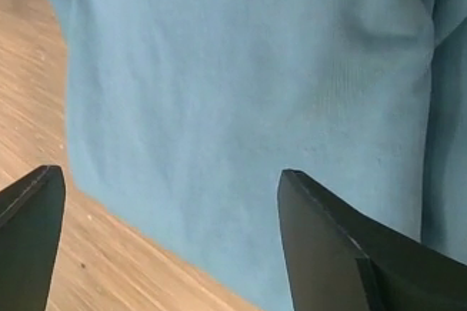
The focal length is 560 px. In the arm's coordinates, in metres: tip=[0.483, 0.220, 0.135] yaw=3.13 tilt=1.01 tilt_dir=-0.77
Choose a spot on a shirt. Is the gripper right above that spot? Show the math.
Shirt: pixel (263, 72)
Where the gripper would land: (338, 126)
Gap right in the image ≈ -0.032 m
Gap up in the image ≈ 0.017 m
Image right, in the arm's axes = (cos(yaw), sin(yaw)) = (cos(3.13), sin(3.13)) = (-1.000, 0.012)
Image up, in the arm's axes = (-sin(yaw), cos(yaw)) = (-0.012, -1.000)
Move = gap right × image right + gap up × image up = -0.032 × (-1.000, 0.012) + 0.017 × (-0.012, -1.000) = (0.032, -0.017) m
Target = tip + move = (0.483, 0.220) + (0.032, -0.017) = (0.515, 0.203) m
Distance to move = √(0.032² + (-0.017)²) = 0.036 m
Lined up (within 0.02 m)? 0.036 ≥ 0.02, so no
